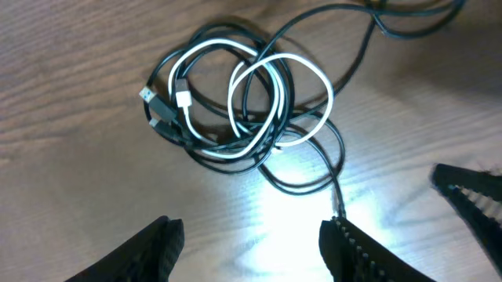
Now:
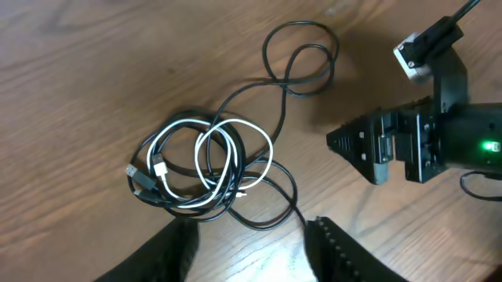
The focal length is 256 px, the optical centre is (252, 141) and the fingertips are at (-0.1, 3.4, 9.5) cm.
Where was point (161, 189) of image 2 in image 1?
[182, 125]
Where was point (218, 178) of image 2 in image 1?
[253, 129]
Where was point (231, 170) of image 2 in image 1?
[272, 122]
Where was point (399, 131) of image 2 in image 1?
out of view
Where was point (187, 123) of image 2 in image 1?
[225, 45]
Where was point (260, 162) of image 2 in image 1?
[311, 117]
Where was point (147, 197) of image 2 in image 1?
[165, 132]
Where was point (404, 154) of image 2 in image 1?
out of view
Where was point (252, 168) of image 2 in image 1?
[297, 122]
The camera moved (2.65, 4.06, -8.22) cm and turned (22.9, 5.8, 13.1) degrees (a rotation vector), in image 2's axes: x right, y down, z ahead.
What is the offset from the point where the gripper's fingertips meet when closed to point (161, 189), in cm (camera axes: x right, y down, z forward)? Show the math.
In image 1: (182, 125)
Lens distortion: small
Corrected for the turn = (182, 125) rotated by (-22.9, -5.8, -13.1) degrees = (157, 253)
Shift in y = 253 - 189 = 64 px
Pixels from centre = 253 - 141 = 112 px
Depth = (focal length * move down - pixels from centre * move ahead) / shift = (256 * 4.06 - 112 * (-8.22)) / 64 = (1039.36 - (-920.64)) / 64 = 1960 / 64 = 30.6 cm
Right of the camera ~ -11.0 cm
Down from the camera ~ 5.9 cm
From the fingertips = (right, down, depth) - fingertips = (-11.0, 5.9, 30.6) - (-0.1, 3.4, 9.5) = (-10.9, 2.5, 21.1) cm
Between the fingers? no
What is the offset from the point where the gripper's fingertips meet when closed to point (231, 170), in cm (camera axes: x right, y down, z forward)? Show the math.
In image 1: (272, 122)
Lens distortion: small
Corrected for the turn = (272, 122) rotated by (-22.9, -5.8, -13.1) degrees = (253, 225)
Shift in y = 225 - 170 = 55 px
Pixels from centre = 225 - 141 = 84 px
Depth = (focal length * move down - pixels from centre * move ahead) / shift = (256 * 4.06 - 84 * (-8.22)) / 55 = (1039.36 - (-690.48)) / 55 = 1729.84 / 55 = 31.5 cm
Right of the camera = (x - centre x) * depth / focal length = (231 - 252) * 31.5 / 256 = -2.6 cm
Down from the camera = (y - centre y) * depth / focal length = (170 - 141) * 31.5 / 256 = 3.6 cm
From the fingertips = (right, down, depth) - fingertips = (-2.6, 3.6, 31.5) - (-0.1, 3.4, 9.5) = (-2.5, 0.2, 22.0) cm
Between the fingers? no
